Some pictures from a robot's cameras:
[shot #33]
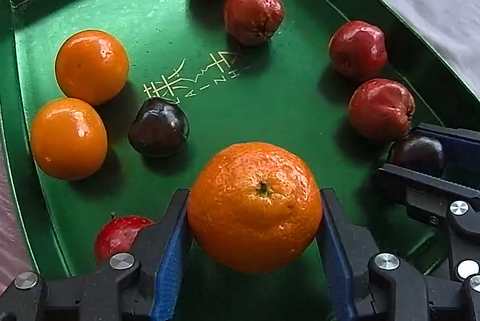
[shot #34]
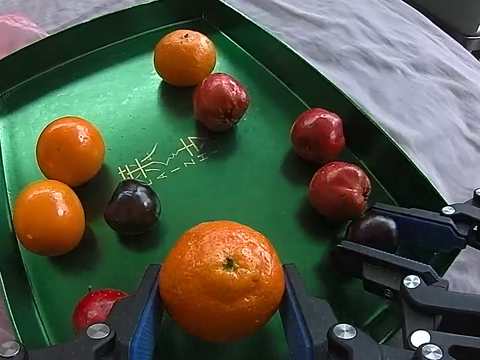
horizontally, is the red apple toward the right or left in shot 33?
Right
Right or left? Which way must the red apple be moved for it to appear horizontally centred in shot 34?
Left
